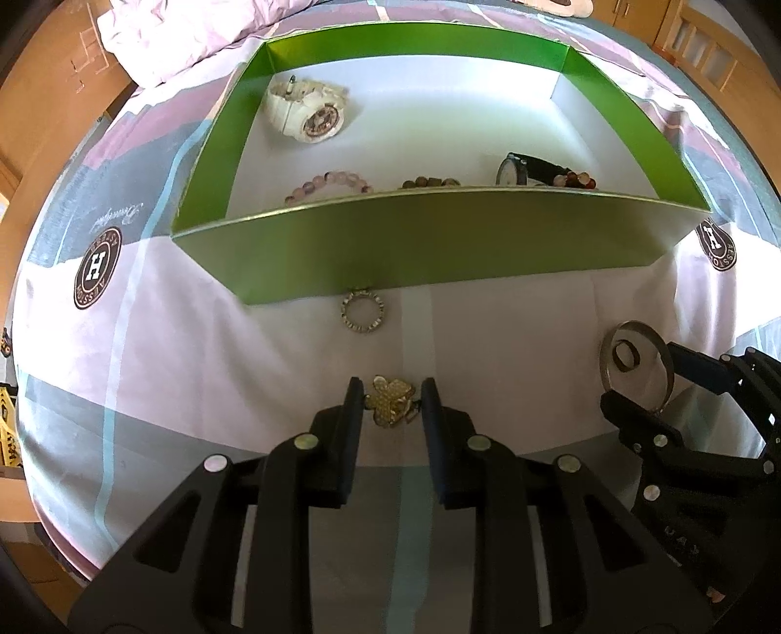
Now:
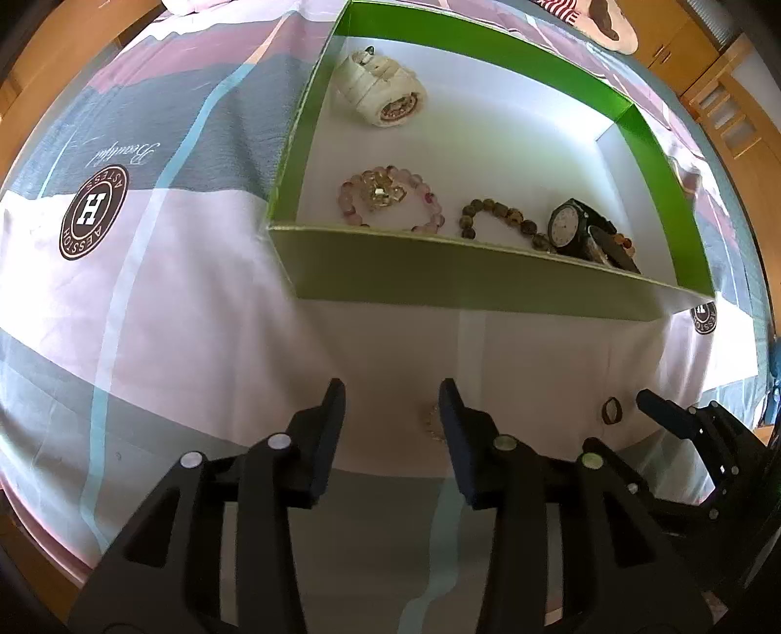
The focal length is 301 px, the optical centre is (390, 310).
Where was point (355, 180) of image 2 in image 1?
[296, 193]
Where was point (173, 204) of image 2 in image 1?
[154, 249]
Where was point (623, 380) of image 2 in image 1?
[628, 336]
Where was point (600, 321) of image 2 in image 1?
[582, 273]
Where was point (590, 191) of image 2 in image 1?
[553, 148]
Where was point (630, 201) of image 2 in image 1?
[598, 146]
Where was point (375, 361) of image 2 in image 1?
[317, 350]
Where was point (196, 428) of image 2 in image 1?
[176, 430]
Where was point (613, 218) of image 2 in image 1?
[577, 167]
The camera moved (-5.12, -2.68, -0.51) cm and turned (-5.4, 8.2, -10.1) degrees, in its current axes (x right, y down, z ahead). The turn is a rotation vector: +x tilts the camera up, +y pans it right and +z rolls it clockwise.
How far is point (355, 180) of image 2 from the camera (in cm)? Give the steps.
Match in image 1: (296, 193)
Lens distortion: too large to triangulate
Estimated depth ≈ 16.5 cm
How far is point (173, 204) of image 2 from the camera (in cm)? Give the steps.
Match in image 1: (154, 249)
Lens distortion: too large to triangulate
Estimated depth ≈ 14.3 cm
